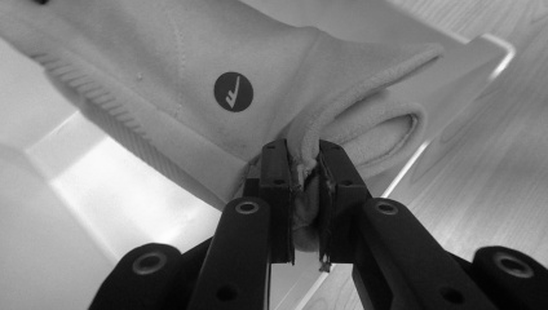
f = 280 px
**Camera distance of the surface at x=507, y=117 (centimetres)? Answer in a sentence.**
The camera is separated from the surface at x=507, y=117 by 25.4 centimetres.

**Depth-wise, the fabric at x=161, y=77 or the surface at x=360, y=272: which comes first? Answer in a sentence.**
Weighing the fabric at x=161, y=77 against the surface at x=360, y=272 for camera distance, the nearer is the surface at x=360, y=272.

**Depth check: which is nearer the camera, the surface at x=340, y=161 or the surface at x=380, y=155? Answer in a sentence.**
From the camera's viewpoint, the closer of the surface at x=340, y=161 and the surface at x=380, y=155 is the surface at x=340, y=161.

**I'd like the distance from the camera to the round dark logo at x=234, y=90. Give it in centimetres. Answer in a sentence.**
From where the picture was taken, the round dark logo at x=234, y=90 is about 13.1 centimetres away.

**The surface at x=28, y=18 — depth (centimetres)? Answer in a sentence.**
Seen from the camera, the surface at x=28, y=18 lies at a depth of 11.3 centimetres.

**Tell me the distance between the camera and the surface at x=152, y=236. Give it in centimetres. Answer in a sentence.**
From the lens, the surface at x=152, y=236 is about 22.7 centimetres away.

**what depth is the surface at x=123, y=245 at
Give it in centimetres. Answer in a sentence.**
From where the picture was taken, the surface at x=123, y=245 is about 22.6 centimetres away.

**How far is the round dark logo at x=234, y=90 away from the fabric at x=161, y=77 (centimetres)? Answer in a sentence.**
The straight-line distance between the round dark logo at x=234, y=90 and the fabric at x=161, y=77 is 3.3 centimetres.

